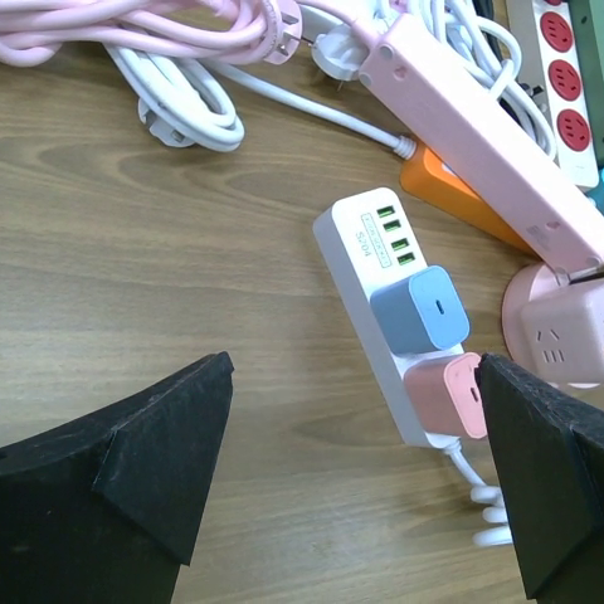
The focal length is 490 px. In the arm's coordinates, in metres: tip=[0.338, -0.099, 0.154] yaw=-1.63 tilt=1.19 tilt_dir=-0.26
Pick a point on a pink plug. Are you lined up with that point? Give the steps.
Pink plug: at (447, 394)
Where the gripper would land if lowered vertically: (248, 397)
Gap right in the picture: about 0.085 m
Gap up in the picture: about -0.001 m
Picture right, in the arm's axes = (cos(yaw), sin(yaw)) = (cos(-1.63), sin(-1.63)) = (-0.059, -0.998)
Picture up, in the arm's axes = (-sin(yaw), cos(yaw)) = (0.998, -0.059)
Move = gap right * picture right + gap up * picture up = 0.085 * (-0.059, -0.998) + (-0.001) * (0.998, -0.059) = (-0.006, -0.085) m
New position = tip + move = (0.338, -0.099) + (-0.006, -0.085) = (0.332, -0.184) m
Distance to move = sqrt((-0.006)^2 + (-0.085)^2) = 0.085 m
Lined up (within 0.02 m)? 0.085 >= 0.02, so no
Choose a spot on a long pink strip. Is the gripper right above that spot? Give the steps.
Long pink strip: at (472, 126)
Where the gripper would land if lowered vertically: (248, 397)
Gap right in the picture: about 0.103 m
Gap up in the picture: about 0.154 m
Picture right, in the arm's axes = (cos(yaw), sin(yaw)) = (cos(-1.63), sin(-1.63)) = (-0.059, -0.998)
Picture up, in the arm's axes = (-sin(yaw), cos(yaw)) = (0.998, -0.059)
Move = gap right * picture right + gap up * picture up = 0.103 * (-0.059, -0.998) + 0.154 * (0.998, -0.059) = (0.148, -0.112) m
New position = tip + move = (0.338, -0.099) + (0.148, -0.112) = (0.486, -0.211) m
Distance to move = sqrt(0.148^2 + (-0.112)^2) = 0.186 m
Lined up (within 0.02 m)? 0.186 >= 0.02, so no
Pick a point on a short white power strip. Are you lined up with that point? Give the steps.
Short white power strip: at (374, 258)
Where the gripper would land if lowered vertically: (248, 397)
Gap right in the picture: about 0.061 m
Gap up in the picture: about 0.080 m
Picture right, in the arm's axes = (cos(yaw), sin(yaw)) = (cos(-1.63), sin(-1.63)) = (-0.059, -0.998)
Picture up, in the arm's axes = (-sin(yaw), cos(yaw)) = (0.998, -0.059)
Move = gap right * picture right + gap up * picture up = 0.061 * (-0.059, -0.998) + 0.080 * (0.998, -0.059) = (0.076, -0.066) m
New position = tip + move = (0.338, -0.099) + (0.076, -0.066) = (0.414, -0.165) m
Distance to move = sqrt(0.076^2 + (-0.066)^2) = 0.101 m
Lined up (within 0.02 m)? 0.101 >= 0.02, so no
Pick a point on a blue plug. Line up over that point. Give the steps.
Blue plug: at (422, 308)
Where the gripper would land if lowered vertically: (248, 397)
Gap right in the picture: about 0.068 m
Gap up in the picture: about 0.041 m
Picture right, in the arm's axes = (cos(yaw), sin(yaw)) = (cos(-1.63), sin(-1.63)) = (-0.059, -0.998)
Picture up, in the arm's axes = (-sin(yaw), cos(yaw)) = (0.998, -0.059)
Move = gap right * picture right + gap up * picture up = 0.068 * (-0.059, -0.998) + 0.041 * (0.998, -0.059) = (0.037, -0.070) m
New position = tip + move = (0.338, -0.099) + (0.037, -0.070) = (0.375, -0.169) m
Distance to move = sqrt(0.037^2 + (-0.070)^2) = 0.079 m
Lined up already (within 0.02 m)? 0.079 >= 0.02, so no
